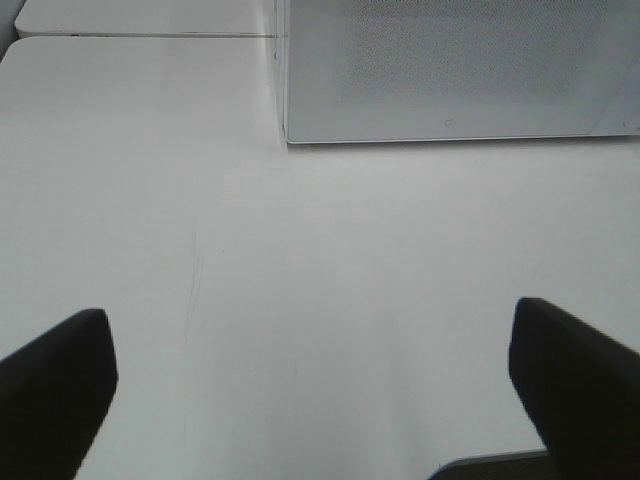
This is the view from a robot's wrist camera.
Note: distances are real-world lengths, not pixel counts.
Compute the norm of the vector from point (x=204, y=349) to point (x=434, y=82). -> Just about 34.5 cm.
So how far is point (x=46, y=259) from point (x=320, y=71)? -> About 30.9 cm, straight-line.
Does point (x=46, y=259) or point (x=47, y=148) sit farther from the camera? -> Point (x=47, y=148).
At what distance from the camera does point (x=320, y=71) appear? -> It's about 48.7 cm away.
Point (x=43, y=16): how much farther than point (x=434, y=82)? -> Roughly 24.4 cm farther from the camera.
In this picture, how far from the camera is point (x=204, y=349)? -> 39.6 cm, roughly.
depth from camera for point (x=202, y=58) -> Around 69.4 cm.
